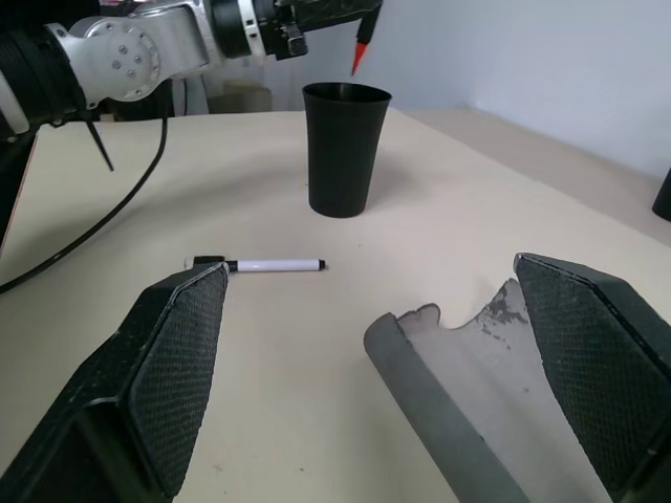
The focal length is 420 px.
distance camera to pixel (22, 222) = 36.9cm
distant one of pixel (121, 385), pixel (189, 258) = pixel (189, 258)
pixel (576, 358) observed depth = 7.7cm
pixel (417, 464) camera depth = 20.7cm
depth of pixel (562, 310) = 8.2cm
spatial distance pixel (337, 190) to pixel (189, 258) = 14.7cm
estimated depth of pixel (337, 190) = 39.2cm
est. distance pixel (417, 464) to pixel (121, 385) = 18.9cm
